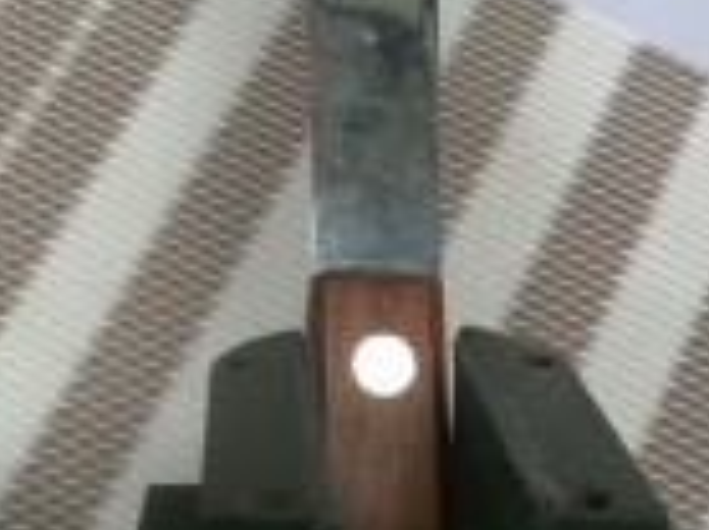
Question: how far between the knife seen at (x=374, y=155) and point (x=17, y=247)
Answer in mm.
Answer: ~61 millimetres

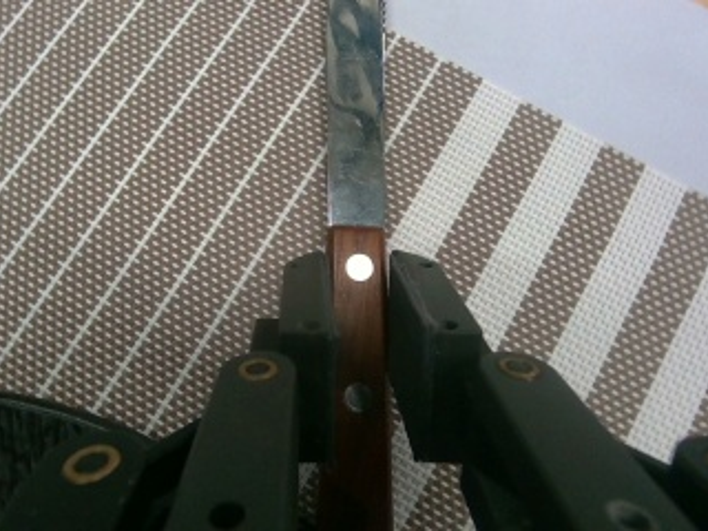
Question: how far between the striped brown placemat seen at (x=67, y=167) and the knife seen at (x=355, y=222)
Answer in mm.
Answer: ~74 millimetres

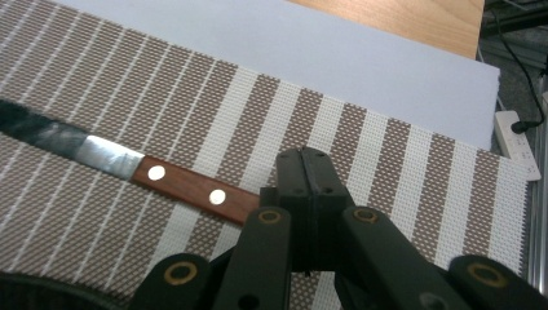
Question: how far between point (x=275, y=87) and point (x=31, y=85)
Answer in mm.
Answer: ~116 millimetres

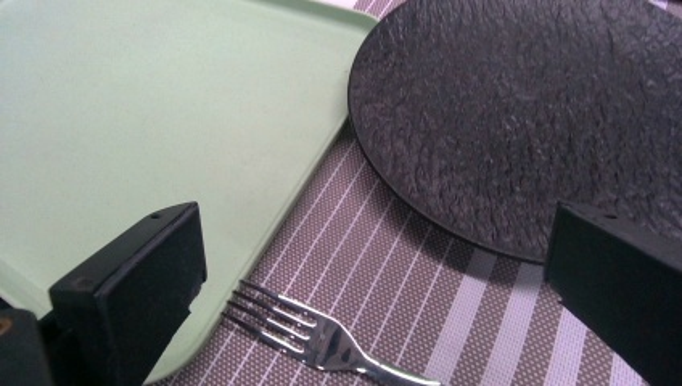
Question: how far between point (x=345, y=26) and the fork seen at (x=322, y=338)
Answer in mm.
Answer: ~220 millimetres

